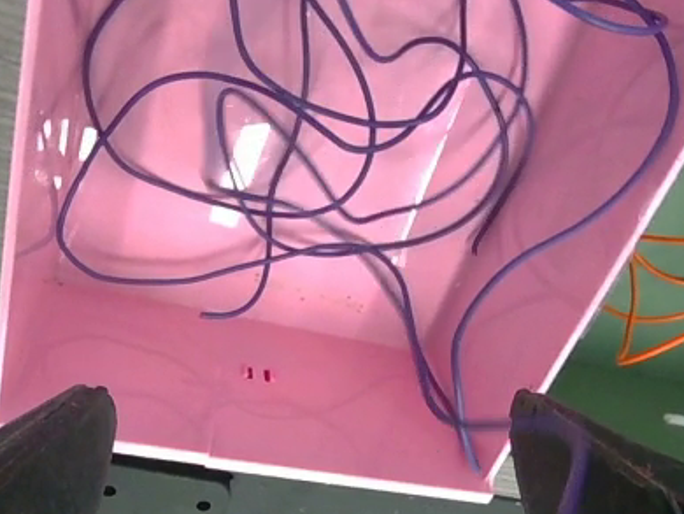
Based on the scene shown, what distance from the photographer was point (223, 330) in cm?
23.9

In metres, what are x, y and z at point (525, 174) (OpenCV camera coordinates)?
(0.060, -0.027, 0.232)

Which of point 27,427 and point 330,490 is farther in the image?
point 330,490

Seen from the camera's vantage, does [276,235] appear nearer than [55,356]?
No

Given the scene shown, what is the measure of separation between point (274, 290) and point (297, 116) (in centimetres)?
6.3

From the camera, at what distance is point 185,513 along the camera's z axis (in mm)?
294

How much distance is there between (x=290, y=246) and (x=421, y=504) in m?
0.15

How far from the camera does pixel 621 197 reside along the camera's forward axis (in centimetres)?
18.2

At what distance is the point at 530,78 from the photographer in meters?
0.22

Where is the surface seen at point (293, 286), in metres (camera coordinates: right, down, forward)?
(-0.017, 0.011, 0.247)

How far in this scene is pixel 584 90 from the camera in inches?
8.24

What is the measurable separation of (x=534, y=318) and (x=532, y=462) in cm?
7.9

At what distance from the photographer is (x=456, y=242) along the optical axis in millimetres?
249

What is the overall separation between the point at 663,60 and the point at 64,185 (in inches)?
6.76

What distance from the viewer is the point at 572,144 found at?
0.21m

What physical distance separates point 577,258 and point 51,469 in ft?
0.48

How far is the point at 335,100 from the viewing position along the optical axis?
0.22 metres

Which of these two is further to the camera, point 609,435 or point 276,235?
point 276,235

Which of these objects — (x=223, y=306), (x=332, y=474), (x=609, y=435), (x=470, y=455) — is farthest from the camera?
(x=223, y=306)

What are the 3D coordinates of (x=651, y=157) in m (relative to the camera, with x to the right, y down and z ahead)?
(0.077, -0.025, 0.175)

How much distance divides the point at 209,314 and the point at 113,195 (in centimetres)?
5.2

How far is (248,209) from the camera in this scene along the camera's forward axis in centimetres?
23.0

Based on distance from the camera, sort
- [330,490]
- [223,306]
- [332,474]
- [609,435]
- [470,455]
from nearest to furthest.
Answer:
1. [609,435]
2. [332,474]
3. [470,455]
4. [223,306]
5. [330,490]
